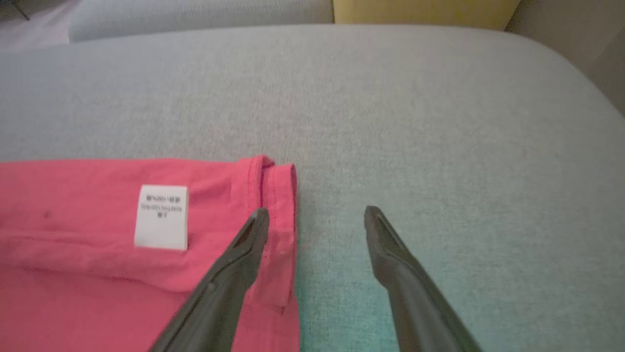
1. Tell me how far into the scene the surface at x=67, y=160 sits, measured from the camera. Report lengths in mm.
177
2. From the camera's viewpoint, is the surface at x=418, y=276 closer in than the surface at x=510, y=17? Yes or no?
Yes
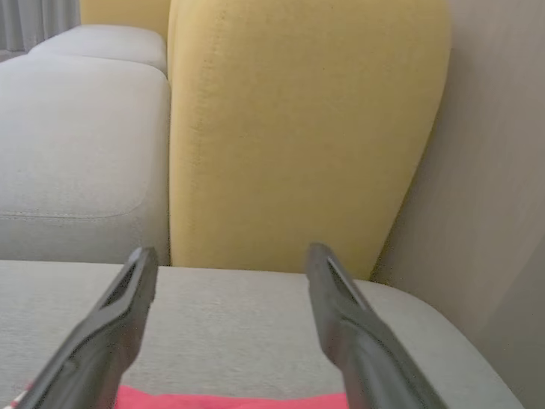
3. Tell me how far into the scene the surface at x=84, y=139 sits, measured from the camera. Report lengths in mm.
624
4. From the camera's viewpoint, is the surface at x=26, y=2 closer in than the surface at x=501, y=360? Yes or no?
No
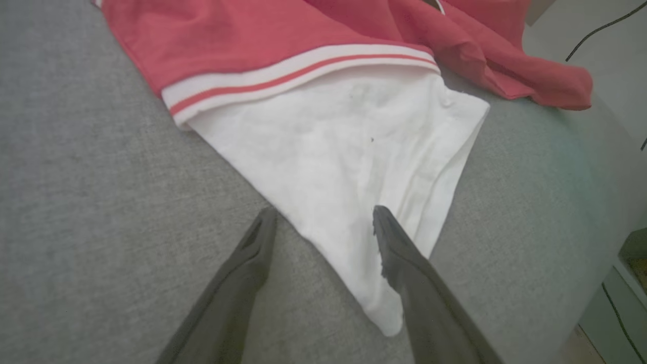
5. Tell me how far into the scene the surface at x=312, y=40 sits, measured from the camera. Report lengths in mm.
134
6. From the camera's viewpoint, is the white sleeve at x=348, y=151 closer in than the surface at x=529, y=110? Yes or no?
Yes
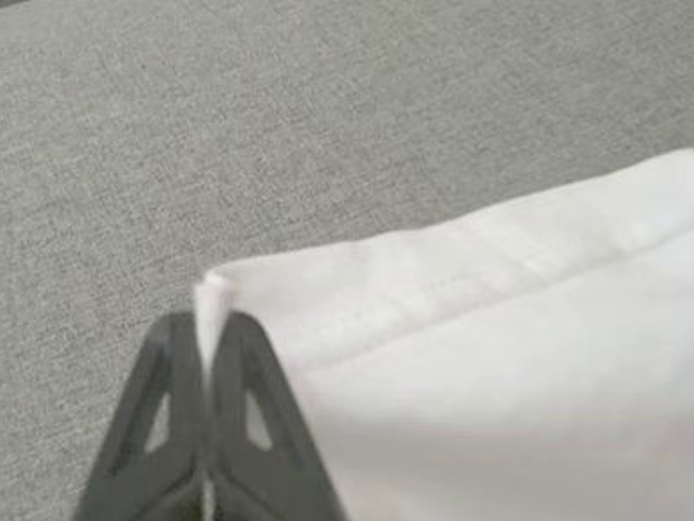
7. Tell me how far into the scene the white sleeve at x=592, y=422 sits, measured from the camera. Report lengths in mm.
146
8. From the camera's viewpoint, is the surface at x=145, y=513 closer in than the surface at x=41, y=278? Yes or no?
Yes
